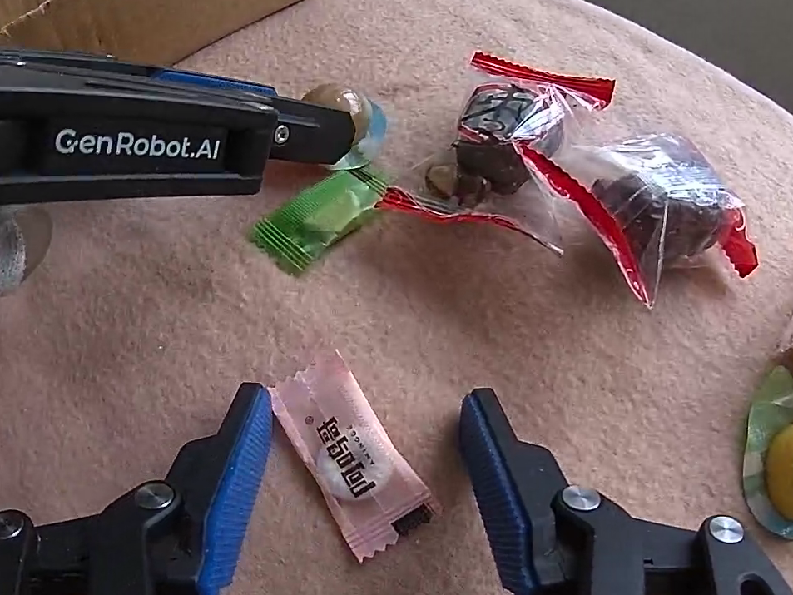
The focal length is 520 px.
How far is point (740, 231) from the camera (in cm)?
12.8
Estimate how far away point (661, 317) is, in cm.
13.2
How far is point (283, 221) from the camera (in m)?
0.156
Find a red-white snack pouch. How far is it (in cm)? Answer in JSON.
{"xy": [379, 499], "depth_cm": 10.7}
